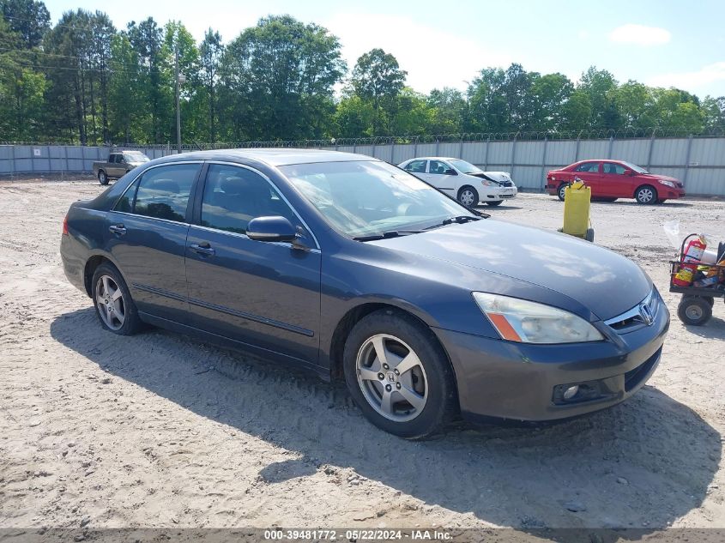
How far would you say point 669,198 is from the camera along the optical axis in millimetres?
19250

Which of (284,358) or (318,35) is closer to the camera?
(284,358)

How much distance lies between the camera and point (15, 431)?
3.49m

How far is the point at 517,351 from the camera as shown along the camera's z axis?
9.29ft

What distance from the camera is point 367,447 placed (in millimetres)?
3252

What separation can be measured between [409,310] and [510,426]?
0.80 meters

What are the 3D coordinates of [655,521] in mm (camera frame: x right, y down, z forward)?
(1334, 1138, 2590)

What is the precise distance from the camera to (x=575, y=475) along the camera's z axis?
2965 mm

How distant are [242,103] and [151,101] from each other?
11.2 meters

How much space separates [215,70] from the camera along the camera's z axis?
68938 mm

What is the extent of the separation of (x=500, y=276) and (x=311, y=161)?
6.18ft

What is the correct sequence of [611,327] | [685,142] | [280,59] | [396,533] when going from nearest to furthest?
[396,533] < [611,327] < [685,142] < [280,59]

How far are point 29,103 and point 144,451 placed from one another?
70.3 meters

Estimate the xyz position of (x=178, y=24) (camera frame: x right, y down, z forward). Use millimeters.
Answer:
(-22298, -30009, 69000)

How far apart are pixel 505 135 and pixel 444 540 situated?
2879 centimetres

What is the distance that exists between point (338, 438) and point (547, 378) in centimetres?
128

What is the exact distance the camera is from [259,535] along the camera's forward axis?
8.28 ft

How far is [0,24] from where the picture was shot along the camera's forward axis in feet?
219

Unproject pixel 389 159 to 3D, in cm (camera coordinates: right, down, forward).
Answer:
(160, -675, 3412)

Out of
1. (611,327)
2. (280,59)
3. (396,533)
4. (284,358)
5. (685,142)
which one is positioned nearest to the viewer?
(396,533)

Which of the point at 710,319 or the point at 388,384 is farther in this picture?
the point at 710,319

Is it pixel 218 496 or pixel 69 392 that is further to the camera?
pixel 69 392

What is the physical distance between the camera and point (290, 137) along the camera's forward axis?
6406cm
